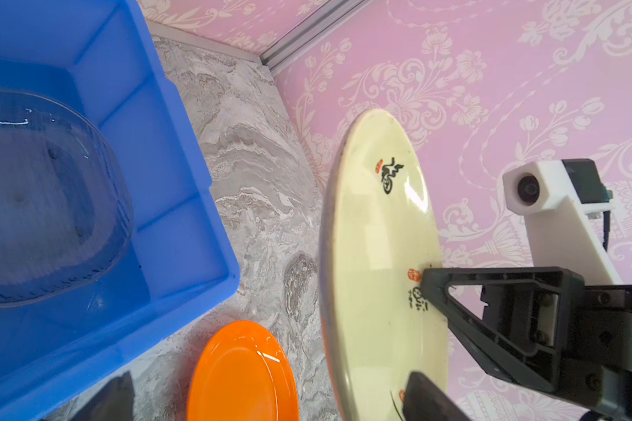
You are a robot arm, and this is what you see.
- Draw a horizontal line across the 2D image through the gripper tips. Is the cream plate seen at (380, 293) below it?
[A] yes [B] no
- B
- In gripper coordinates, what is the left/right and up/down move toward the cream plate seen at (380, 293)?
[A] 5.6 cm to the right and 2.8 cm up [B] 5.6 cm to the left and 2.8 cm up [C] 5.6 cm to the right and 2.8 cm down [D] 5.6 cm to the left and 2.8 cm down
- C
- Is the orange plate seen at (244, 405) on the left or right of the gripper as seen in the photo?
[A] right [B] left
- B
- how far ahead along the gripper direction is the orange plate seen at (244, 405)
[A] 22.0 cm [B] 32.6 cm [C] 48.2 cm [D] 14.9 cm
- D
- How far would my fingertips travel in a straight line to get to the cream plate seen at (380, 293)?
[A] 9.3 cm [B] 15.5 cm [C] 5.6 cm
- A
